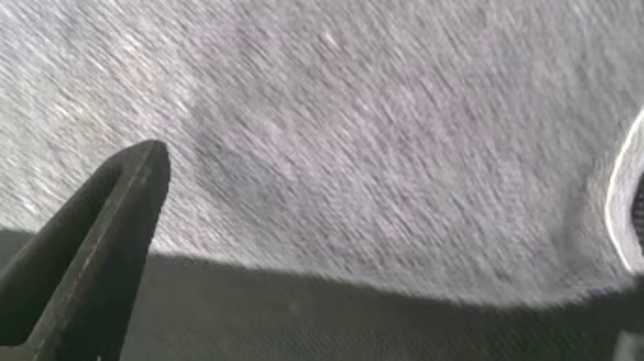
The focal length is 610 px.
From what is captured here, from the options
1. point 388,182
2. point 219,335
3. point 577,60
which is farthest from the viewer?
point 219,335

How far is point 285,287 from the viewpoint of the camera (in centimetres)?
15.9

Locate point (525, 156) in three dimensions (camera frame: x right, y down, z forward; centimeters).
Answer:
(4.0, -0.5, 11.8)

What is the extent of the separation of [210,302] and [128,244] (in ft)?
0.228

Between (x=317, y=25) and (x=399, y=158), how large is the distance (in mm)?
31

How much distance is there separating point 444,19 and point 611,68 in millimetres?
31

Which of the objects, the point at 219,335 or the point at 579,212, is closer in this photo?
the point at 579,212

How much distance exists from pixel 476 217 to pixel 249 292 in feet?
0.221

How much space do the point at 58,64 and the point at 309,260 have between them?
0.235 feet

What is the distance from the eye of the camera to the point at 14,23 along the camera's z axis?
137mm

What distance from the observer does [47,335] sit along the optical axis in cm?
7.9

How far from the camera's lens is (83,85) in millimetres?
138

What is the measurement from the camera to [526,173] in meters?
0.119

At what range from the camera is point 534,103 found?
113 mm

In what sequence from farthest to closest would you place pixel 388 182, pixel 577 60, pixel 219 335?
pixel 219 335 > pixel 388 182 > pixel 577 60

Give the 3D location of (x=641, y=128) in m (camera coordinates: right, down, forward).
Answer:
(0.059, -0.010, 0.111)

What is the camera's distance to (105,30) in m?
0.131

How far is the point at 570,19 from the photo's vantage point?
105 mm

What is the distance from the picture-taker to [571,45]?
0.107m

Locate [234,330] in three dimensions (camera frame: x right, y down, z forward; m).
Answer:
(-0.024, 0.042, 0.171)

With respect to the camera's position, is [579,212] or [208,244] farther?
[208,244]

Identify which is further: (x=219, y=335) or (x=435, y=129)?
(x=219, y=335)

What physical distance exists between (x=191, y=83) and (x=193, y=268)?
57 mm
